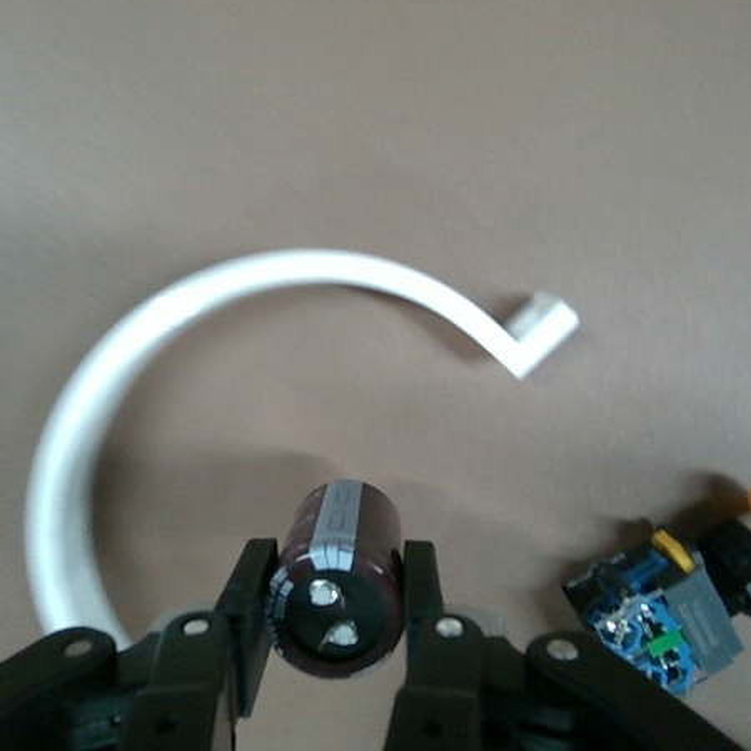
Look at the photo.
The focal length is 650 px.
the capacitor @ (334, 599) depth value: 131 millimetres
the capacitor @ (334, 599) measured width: 27 millimetres
